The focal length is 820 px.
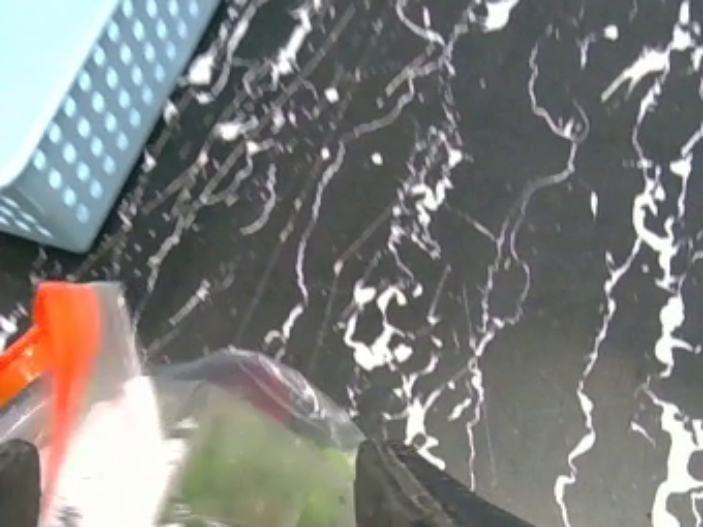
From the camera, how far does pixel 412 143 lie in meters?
0.413

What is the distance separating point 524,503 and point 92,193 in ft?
0.820

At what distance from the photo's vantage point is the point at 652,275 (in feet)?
1.181

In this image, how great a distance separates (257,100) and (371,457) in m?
0.334

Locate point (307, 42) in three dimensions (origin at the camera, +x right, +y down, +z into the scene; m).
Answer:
(-0.025, -0.118, 0.457)

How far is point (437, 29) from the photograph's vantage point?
1.455 feet

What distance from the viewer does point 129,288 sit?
0.402 metres

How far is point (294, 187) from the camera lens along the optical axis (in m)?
0.413

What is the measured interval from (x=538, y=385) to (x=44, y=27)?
0.366 meters

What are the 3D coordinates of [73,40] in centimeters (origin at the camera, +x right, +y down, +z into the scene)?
(-16.8, -13.5, 49.1)

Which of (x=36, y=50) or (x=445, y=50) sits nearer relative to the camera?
(x=445, y=50)

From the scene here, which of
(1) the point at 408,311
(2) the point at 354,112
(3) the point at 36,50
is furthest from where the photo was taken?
(3) the point at 36,50

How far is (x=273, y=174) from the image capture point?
0.419 metres

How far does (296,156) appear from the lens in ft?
1.383

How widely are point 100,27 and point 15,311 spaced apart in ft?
0.486

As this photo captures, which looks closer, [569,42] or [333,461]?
[333,461]

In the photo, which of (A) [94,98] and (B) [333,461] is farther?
(A) [94,98]

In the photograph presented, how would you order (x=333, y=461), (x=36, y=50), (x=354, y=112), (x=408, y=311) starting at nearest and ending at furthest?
(x=333, y=461) → (x=408, y=311) → (x=354, y=112) → (x=36, y=50)

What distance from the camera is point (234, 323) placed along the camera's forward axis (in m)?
0.382

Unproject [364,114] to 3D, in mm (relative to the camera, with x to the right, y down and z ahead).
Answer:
(5, -74, 426)

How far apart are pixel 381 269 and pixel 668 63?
16.4 cm

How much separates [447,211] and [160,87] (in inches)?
6.70

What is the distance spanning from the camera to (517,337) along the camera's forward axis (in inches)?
14.02
